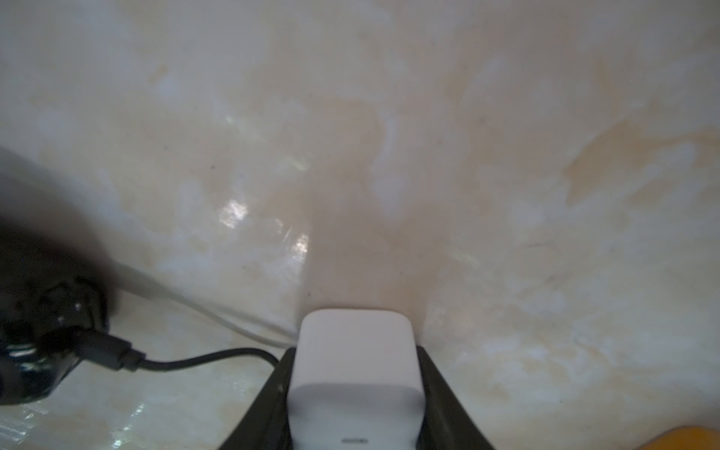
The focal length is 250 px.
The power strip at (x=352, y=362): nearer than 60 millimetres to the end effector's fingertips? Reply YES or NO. YES
